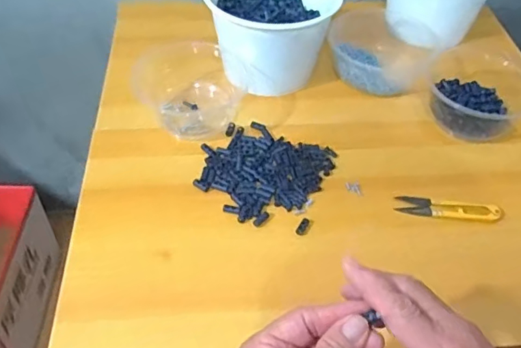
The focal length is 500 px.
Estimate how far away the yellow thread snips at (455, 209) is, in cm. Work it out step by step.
Opposite edges: (394, 200), (503, 212)
Actual size ≈ 11.5 cm
Size in the image = sqrt((503 - 394)^2 + (212 - 200)^2) = 110 px
Depth = focal length * actual size / size in the image = 500 * 11.5 / 110 = 52.3 cm
